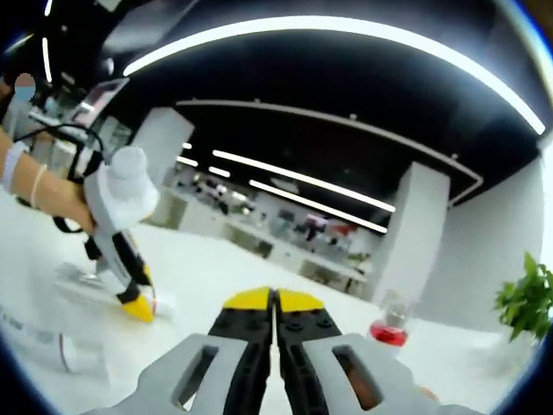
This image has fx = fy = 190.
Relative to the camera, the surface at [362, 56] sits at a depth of 1.43m.
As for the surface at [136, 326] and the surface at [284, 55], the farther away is the surface at [284, 55].
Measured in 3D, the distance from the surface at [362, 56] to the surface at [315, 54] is 0.56m.
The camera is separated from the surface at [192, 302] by 0.29m.
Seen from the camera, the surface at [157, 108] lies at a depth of 3.48m.
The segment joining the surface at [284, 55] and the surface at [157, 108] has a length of 3.35m.
